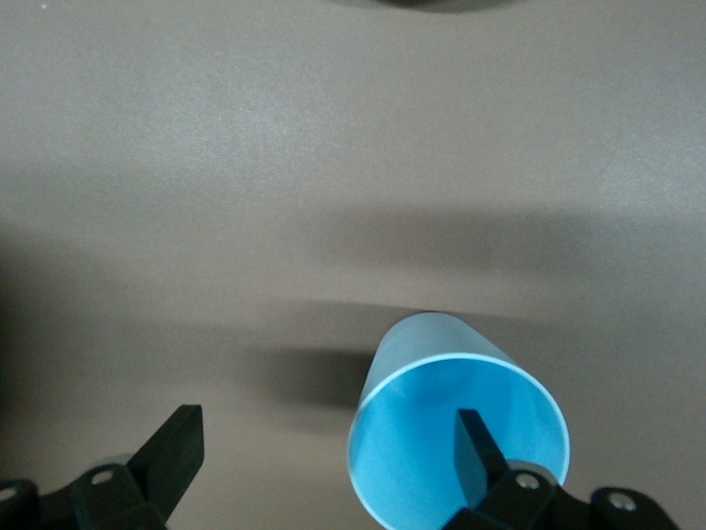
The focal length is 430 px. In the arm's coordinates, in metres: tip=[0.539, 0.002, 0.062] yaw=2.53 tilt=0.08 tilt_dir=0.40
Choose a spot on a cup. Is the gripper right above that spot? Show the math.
Cup: at (410, 440)
Spot straight below the gripper: (342, 364)
Error right in the image ≈ 0.034 m
Error up in the image ≈ -0.025 m
Image right, in the arm's axes = (cos(yaw), sin(yaw)) = (cos(2.53), sin(2.53)) = (-0.819, 0.574)
Image up, in the arm's axes = (-sin(yaw), cos(yaw)) = (-0.574, -0.819)
Move = error right * image right + error up * image up = 0.034 * (-0.819, 0.574) + (-0.025) * (-0.574, -0.819) = (-0.013, 0.040) m
Goal = tip + move = (0.539, 0.002) + (-0.013, 0.040) = (0.526, 0.042) m
Distance to move = sqrt((-0.013)^2 + 0.040^2) = 0.042 m
Lined up (within 0.02 m)? 0.042 >= 0.02, so no
